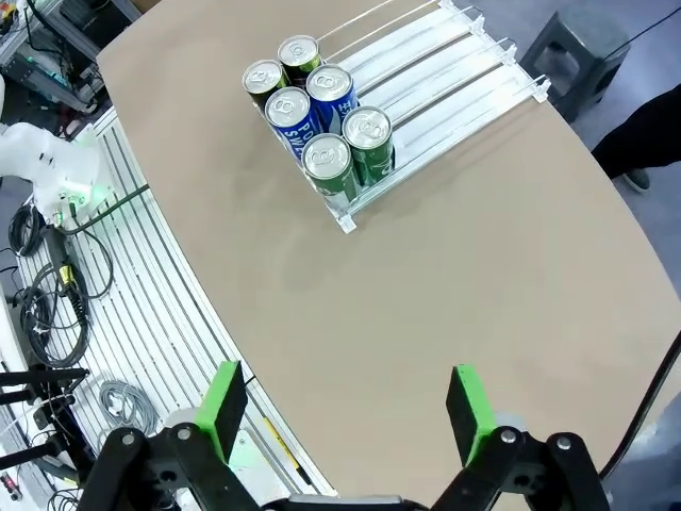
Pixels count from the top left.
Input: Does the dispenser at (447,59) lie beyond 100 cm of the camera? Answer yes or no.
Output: no
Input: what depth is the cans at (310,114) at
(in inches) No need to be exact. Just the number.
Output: 16
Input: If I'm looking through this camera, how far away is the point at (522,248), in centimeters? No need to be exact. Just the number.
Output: 48
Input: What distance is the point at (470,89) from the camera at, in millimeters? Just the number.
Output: 505
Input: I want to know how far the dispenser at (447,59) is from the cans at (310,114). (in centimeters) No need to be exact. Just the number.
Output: 28
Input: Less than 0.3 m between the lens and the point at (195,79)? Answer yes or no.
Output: no
